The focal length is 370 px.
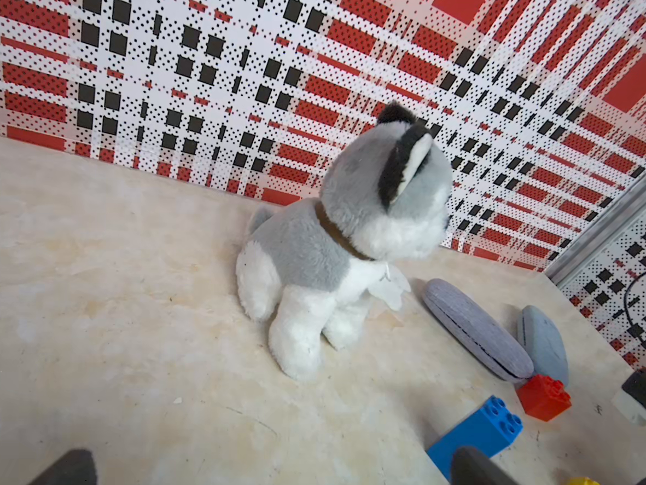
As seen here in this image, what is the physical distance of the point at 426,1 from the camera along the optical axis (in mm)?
499

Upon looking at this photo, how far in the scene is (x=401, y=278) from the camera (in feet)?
1.264

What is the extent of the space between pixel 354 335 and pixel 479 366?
207mm

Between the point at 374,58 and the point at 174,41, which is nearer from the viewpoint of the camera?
the point at 174,41

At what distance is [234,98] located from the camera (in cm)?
50.0

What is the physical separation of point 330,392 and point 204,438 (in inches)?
5.27

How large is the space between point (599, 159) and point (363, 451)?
0.705m

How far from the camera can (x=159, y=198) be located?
0.455 m

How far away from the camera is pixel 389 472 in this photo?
1.080ft

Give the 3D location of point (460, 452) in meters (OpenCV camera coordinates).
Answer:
(0.033, 0.048, 0.094)

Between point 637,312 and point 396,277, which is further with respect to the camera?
point 637,312

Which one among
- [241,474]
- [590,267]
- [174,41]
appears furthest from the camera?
[590,267]

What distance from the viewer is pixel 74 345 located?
0.881 feet

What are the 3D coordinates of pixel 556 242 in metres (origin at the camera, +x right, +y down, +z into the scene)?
(0.491, 0.003, 0.877)

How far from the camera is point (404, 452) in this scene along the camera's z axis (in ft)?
1.159

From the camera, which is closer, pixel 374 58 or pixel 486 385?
pixel 486 385

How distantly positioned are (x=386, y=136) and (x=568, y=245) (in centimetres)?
75.5

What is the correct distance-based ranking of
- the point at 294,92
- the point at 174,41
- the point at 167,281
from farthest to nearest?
the point at 294,92 > the point at 174,41 > the point at 167,281

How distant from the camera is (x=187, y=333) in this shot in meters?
0.331

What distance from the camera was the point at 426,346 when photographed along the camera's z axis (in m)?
0.493

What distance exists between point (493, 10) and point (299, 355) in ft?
1.611

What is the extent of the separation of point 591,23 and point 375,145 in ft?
1.567

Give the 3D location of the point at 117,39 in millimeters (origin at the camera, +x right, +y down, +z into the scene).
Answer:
(-241, -223, 409)
